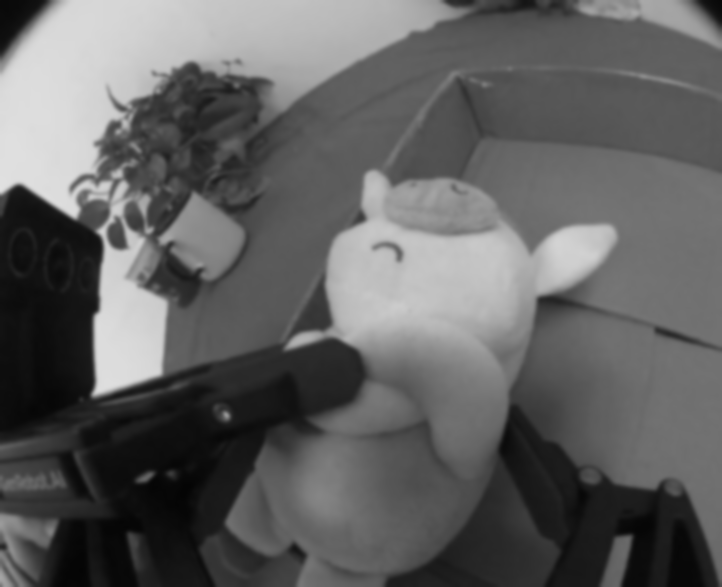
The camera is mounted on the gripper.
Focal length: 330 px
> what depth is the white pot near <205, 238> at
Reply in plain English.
The depth is 36.1 cm.
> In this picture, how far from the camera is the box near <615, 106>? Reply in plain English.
The camera is 16.6 cm from the box near <615, 106>.
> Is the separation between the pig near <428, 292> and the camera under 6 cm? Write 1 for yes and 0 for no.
0
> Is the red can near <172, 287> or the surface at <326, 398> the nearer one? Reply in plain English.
The surface at <326, 398>, by the look of it.
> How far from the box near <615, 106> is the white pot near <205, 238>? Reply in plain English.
44.2 cm or so.
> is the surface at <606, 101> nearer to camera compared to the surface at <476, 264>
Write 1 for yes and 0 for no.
0
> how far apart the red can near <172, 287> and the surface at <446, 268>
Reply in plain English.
Estimated: 40.4 cm.
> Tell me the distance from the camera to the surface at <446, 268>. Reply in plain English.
It's about 9.9 cm away.
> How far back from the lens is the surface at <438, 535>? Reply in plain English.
It's 8.1 cm away.
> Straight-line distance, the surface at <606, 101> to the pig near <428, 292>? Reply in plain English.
I get 24.2 cm.
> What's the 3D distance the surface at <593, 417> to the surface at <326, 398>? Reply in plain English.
12.8 cm
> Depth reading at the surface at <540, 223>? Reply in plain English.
Approximately 19.1 cm.
